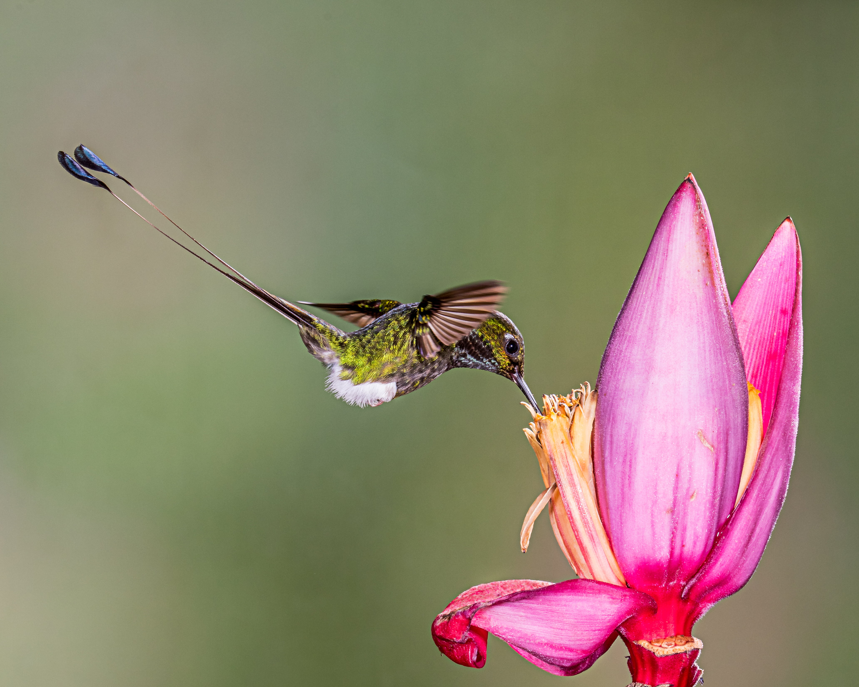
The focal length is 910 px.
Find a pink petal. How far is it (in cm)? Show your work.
Position in the image: (670, 404)
Endpoints: (660, 587), (691, 174)
Span in the image = √((691 - 660)² + (587 - 174)²) = 414 px
True span ≈ 9.8 cm
Depth = focal length · true span / span in the image = 910 · 9.8 / 414 = 21.5 cm
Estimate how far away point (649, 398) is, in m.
0.216
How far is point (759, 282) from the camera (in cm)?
24.2
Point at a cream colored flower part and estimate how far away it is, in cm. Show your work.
Position in the image: (570, 484)
Endpoints: (555, 397), (589, 579)
Span in the image = √((589 - 555)² + (579 - 397)²) = 185 px
True span ≈ 4.9 cm
Depth = focal length · true span / span in the image = 910 · 4.9 / 185 = 24.1 cm
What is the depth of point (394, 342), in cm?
35.5
